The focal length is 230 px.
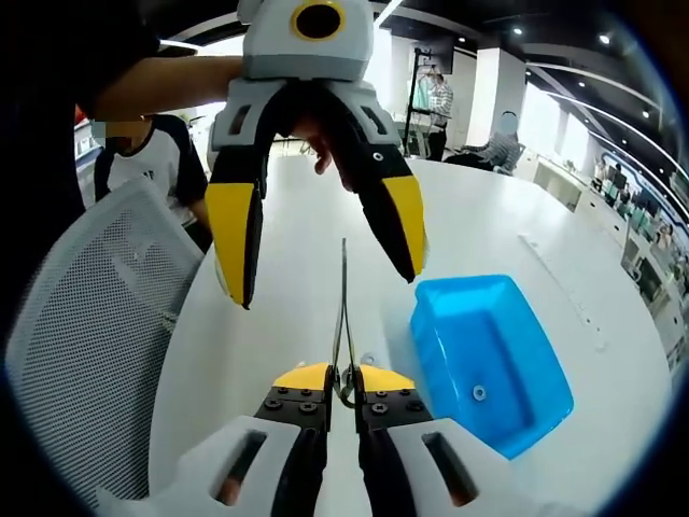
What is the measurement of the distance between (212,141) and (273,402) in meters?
0.11

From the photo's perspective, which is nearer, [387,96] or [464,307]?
[464,307]

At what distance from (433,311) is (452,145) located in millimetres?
4613

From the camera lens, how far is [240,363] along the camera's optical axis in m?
0.18

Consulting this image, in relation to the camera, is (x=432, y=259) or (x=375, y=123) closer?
(x=375, y=123)

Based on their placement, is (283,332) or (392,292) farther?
(392,292)

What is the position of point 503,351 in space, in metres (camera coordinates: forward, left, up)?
(0.187, -0.166, -0.094)

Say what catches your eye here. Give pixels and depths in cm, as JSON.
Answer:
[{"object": "tweezers", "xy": [345, 306], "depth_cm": 22.8}]

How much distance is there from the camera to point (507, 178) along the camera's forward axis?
708 millimetres

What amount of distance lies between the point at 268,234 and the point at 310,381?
10.98 inches

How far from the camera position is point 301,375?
0.09m

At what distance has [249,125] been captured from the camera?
0.284ft

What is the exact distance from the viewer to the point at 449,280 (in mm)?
196

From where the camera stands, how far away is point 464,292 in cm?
20.2

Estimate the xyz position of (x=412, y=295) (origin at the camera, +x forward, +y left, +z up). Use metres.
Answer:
(0.250, -0.075, -0.037)

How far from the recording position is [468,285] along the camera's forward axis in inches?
7.88

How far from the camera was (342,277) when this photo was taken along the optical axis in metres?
0.26

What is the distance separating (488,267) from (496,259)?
0.120ft
